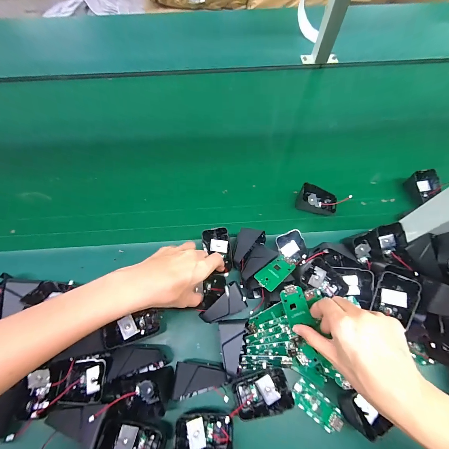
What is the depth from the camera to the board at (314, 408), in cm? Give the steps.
Edge pixels: (293, 385), (342, 427)
Actual span across the view ~ 8.2 cm
Span in the image = sqrt((342 - 293)**2 + (427 - 385)**2) = 65 px
Focal length ~ 230 px
Distance = focal length * actual span / span in the image = 230 * 8.2 / 65 = 29.0 cm
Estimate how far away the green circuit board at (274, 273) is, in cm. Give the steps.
Edge pixels: (260, 286), (289, 258)
Actual span across the view ~ 5.8 cm
Span in the image = sqrt((289 - 260)**2 + (286 - 258)**2) = 40 px
Distance = focal length * actual span / span in the image = 230 * 5.8 / 40 = 33.4 cm
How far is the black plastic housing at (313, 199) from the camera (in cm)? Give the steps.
Edge pixels: (297, 194), (336, 204)
Actual span across the view ~ 7.3 cm
Span in the image = sqrt((336 - 297)**2 + (204 - 194)**2) = 40 px
Distance = focal length * actual span / span in the image = 230 * 7.3 / 40 = 42.0 cm
